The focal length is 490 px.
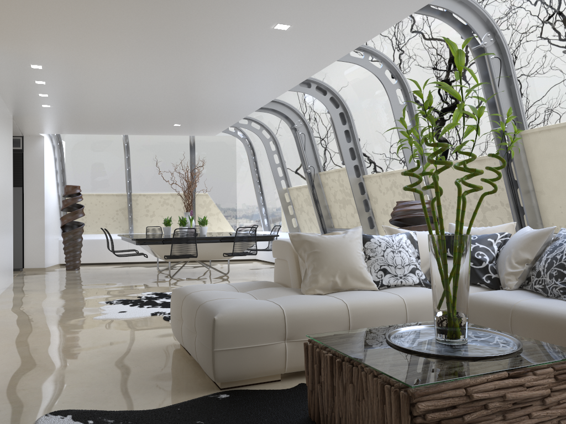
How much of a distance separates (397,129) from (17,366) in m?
5.09

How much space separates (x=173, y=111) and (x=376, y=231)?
4.00 meters

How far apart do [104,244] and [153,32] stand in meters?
7.91

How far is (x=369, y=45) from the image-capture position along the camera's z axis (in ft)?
20.5

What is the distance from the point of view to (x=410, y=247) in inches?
156

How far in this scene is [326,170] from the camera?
9.23m

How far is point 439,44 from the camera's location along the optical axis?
5702 mm

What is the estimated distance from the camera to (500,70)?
5.00 metres

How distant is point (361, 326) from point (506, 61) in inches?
137

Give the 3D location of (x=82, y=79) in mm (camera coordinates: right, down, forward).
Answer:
(-2634, -1740, 6444)

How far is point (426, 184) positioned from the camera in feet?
22.0

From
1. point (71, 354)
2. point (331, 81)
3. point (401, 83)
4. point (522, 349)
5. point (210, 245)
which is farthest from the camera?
point (210, 245)

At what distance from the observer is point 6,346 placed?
4.07 meters

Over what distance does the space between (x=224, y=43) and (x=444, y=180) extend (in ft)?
10.7

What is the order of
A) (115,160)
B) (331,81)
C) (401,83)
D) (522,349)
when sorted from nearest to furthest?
1. (522,349)
2. (401,83)
3. (331,81)
4. (115,160)

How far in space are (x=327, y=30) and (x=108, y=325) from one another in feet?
12.0

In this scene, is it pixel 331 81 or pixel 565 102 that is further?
pixel 331 81

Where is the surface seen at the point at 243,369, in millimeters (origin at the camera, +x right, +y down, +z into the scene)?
(-236, 940, 2930)

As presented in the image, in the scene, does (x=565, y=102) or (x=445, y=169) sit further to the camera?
(x=565, y=102)

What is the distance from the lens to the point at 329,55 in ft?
18.4

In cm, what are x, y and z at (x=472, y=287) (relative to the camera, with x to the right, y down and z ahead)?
(146, 58, 378)

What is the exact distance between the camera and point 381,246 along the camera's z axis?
3886 mm
